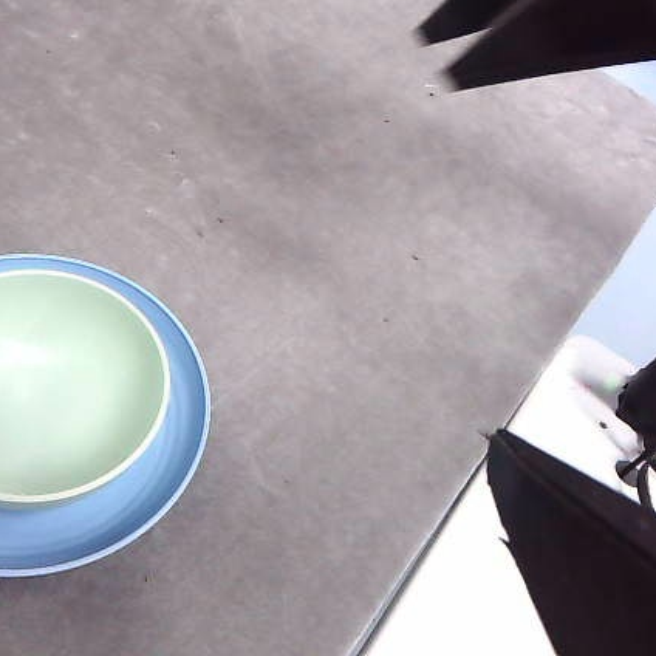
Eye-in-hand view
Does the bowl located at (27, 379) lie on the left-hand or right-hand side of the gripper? left
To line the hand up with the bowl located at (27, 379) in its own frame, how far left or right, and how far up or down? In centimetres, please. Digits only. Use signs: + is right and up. -12.2, -12.8
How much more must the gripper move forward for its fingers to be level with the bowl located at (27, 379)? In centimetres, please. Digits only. 26.7
